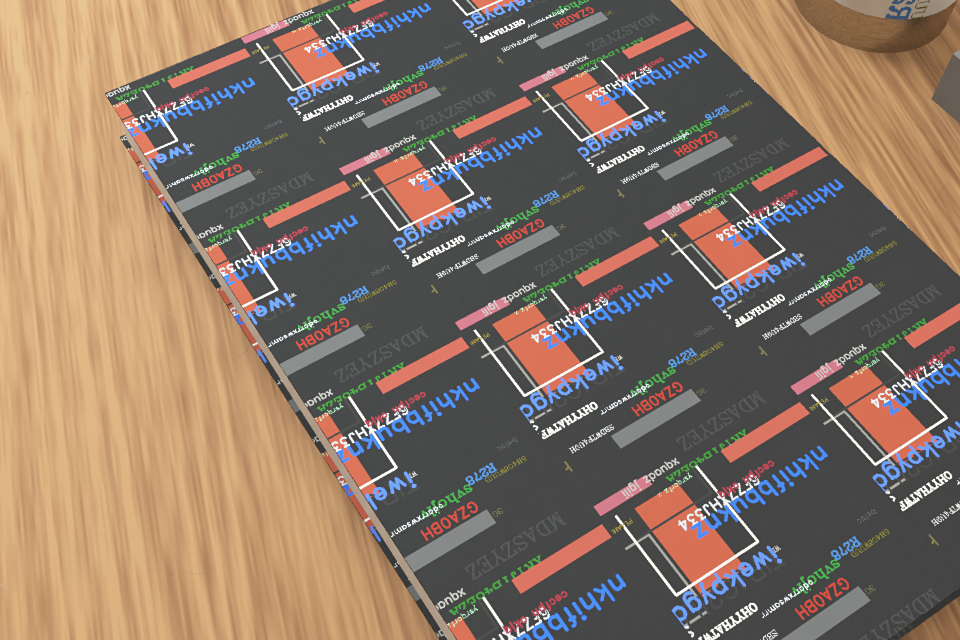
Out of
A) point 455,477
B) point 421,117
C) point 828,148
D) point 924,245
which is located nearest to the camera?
point 455,477

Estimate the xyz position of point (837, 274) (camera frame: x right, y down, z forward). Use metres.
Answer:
(0.097, -0.012, 0.324)

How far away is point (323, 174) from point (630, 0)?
119mm

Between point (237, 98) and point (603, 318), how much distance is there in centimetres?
13.0

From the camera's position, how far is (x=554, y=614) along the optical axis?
0.885 ft

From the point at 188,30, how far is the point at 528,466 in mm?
203

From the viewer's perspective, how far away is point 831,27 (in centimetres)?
39.9

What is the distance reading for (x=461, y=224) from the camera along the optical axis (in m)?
0.330

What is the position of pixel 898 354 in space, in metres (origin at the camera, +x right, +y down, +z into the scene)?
(0.109, 0.009, 0.310)

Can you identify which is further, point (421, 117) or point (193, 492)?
point (421, 117)

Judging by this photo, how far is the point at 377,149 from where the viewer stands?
0.345 m

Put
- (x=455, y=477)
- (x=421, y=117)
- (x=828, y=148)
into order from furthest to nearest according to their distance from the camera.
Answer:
(x=828, y=148), (x=421, y=117), (x=455, y=477)

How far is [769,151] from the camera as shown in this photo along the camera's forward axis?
0.348m

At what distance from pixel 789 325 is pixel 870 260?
3.3 centimetres

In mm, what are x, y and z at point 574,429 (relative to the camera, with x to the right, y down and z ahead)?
(23, 27, 296)

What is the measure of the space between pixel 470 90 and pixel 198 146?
0.269 feet

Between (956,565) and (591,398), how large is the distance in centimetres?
9.4

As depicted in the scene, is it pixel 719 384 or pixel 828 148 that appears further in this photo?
pixel 828 148

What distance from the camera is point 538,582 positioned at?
0.274 meters

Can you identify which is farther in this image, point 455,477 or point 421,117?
point 421,117

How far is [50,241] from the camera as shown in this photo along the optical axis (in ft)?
1.146

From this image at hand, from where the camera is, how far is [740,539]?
0.921 feet

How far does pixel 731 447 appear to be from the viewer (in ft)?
0.965
